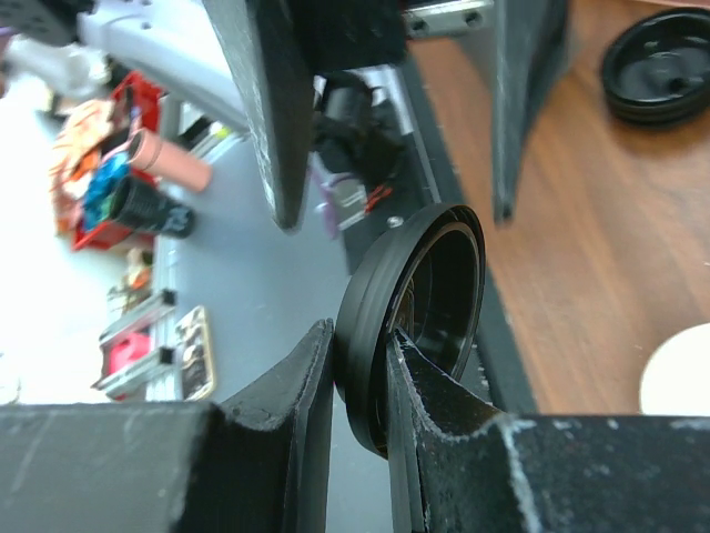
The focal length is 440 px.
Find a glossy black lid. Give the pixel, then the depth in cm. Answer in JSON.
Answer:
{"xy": [416, 322], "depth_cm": 18.8}

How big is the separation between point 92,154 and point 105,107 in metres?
0.131

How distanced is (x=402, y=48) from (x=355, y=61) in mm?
20

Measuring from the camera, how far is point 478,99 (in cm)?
49.5

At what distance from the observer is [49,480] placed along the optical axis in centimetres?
3.0

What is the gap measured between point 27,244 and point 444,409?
1.281 metres

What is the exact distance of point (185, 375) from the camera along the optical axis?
0.688 metres

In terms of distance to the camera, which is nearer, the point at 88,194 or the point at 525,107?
the point at 525,107

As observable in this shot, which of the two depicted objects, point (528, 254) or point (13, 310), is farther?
point (13, 310)

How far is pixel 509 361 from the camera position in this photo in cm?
39.2

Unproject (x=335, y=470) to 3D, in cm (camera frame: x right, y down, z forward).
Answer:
(-3.0, 21.0, 46.5)

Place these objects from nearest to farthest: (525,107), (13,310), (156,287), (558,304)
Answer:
(525,107)
(558,304)
(156,287)
(13,310)

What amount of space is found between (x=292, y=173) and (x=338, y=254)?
0.404 metres

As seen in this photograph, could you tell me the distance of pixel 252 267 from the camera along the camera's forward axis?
0.664 meters

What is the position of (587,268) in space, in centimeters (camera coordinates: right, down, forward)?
(19.2, -0.5, 37.2)

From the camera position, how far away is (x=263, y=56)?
0.133 metres

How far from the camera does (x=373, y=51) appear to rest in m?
0.169

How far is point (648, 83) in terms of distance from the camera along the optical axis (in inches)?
13.84
